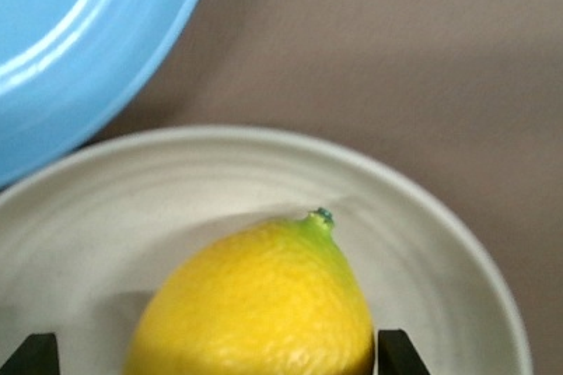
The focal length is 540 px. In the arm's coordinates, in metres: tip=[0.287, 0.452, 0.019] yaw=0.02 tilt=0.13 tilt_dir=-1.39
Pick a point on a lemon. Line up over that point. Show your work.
Lemon: pixel (249, 363)
Going straight down, the gripper lands at: (219, 339)
Error right in the image ≈ 0.008 m
Error up in the image ≈ 0.017 m, ignoring height (the point only appears below the landing spot because of the viewpoint)
Image right, in the arm's axes = (cos(yaw), sin(yaw)) = (cos(0.02), sin(0.02)) = (1.000, 0.020)
Image up, in the arm's axes = (-sin(yaw), cos(yaw)) = (-0.020, 1.000)
Move = error right · image right + error up · image up = 0.008 · (1.000, 0.020) + 0.017 · (-0.020, 1.000) = (0.008, 0.017) m
Goal = tip + move = (0.287, 0.452) + (0.008, 0.017) = (0.295, 0.469) m
Length of the move = √(0.008² + 0.017²) = 0.019 m
Already lined up (within 0.02 m)? 0.019 < 0.02, so yes
